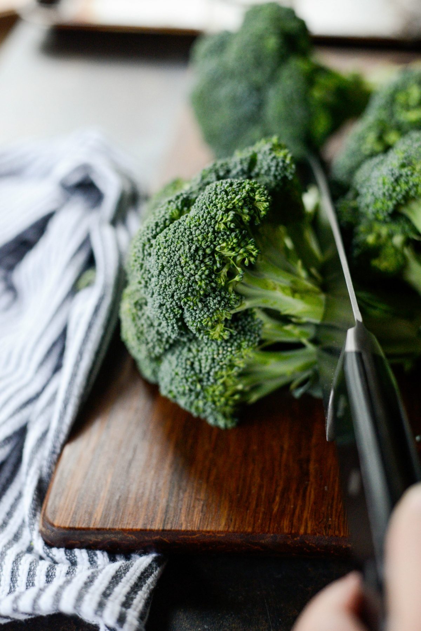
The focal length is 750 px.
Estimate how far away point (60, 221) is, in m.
0.485
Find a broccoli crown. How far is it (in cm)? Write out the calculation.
Location: (226, 284)
Edge pixels: (201, 413), (257, 143)
Size in the image = sqrt((257 - 201)**2 + (413 - 143)**2) = 276 px
Real size ~ 13.7 cm
Depth = focal length * real size / size in the image = 750 * 13.7 / 276 = 37.2 cm
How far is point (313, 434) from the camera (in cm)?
39.3
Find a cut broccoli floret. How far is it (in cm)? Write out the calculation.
Location: (269, 86)
Edge pixels: (195, 69), (364, 106)
Size in the image = sqrt((364 - 195)**2 + (106 - 69)**2) = 173 px
Real size ~ 11.3 cm
Depth = focal length * real size / size in the image = 750 * 11.3 / 173 = 49.0 cm
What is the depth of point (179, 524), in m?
0.366
